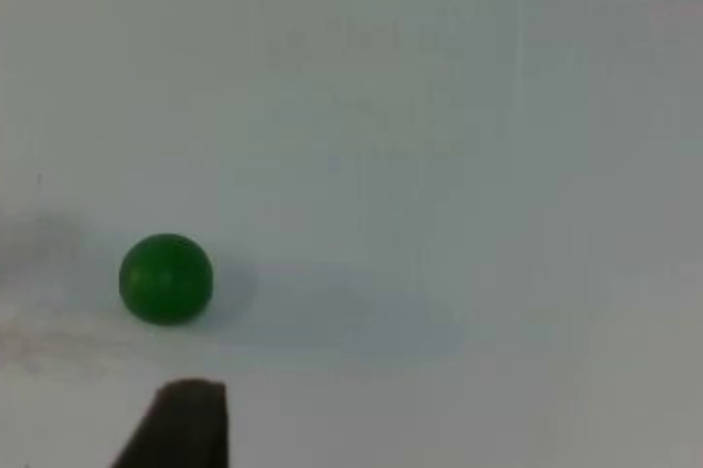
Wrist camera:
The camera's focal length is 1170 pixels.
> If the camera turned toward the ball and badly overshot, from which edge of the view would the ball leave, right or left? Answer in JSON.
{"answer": "right"}
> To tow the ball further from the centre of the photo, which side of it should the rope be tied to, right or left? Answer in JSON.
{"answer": "left"}
